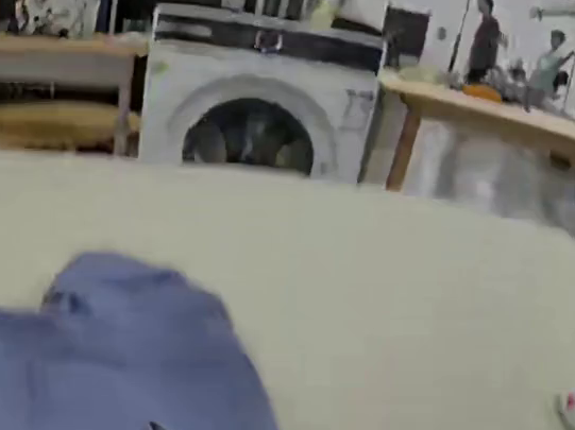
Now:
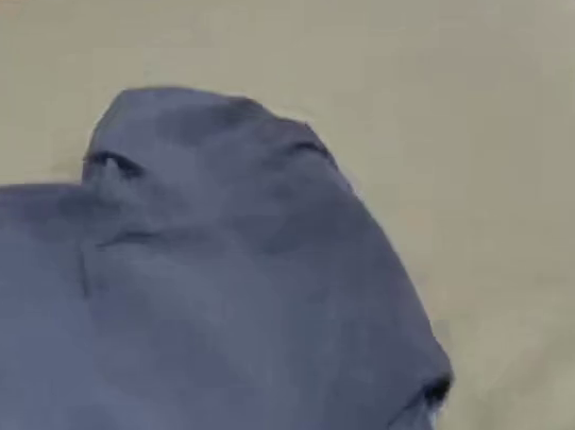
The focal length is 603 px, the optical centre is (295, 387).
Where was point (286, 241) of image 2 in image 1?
[185, 371]
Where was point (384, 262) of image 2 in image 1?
[253, 390]
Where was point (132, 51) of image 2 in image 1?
[93, 219]
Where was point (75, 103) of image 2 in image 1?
[41, 250]
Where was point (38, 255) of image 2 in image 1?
out of view
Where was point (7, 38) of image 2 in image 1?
out of view
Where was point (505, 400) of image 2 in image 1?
out of view
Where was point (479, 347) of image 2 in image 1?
out of view
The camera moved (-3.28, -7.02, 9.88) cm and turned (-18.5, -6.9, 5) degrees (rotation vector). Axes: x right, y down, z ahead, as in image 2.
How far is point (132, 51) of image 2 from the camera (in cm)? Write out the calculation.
Match in image 1: (93, 219)
Lens distortion: too large to triangulate
Depth: about 56.8 cm
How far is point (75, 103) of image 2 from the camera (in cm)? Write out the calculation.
Match in image 1: (41, 250)
Lens distortion: too large to triangulate
Depth: about 48.9 cm
